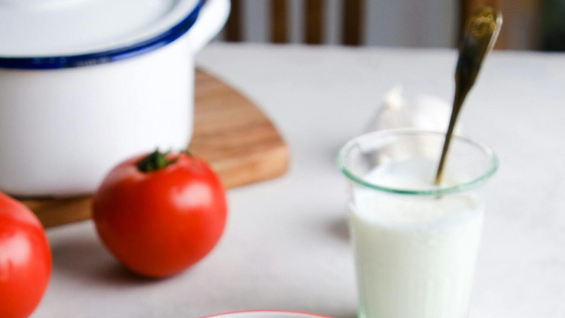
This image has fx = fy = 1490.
Tell me how far it is between the glass of cream at <415, 233> and the red tomato at <160, 212>. (in cm)
Answer: 15.1 centimeters
Tell me how far it is between the metal spoon at <469, 66> and pixel <111, 66>. (in cm)
Answer: 20.2 centimeters
Tell me how far it is between pixel <140, 168> and pixel <534, 80>. (in cm)
Answer: 39.4 centimeters
Say the depth of pixel <111, 66>. (in cm)
Answer: 83.0 centimeters
Pick the farther one: the red tomato at <160, 212> or pixel <534, 80>.
Answer: pixel <534, 80>
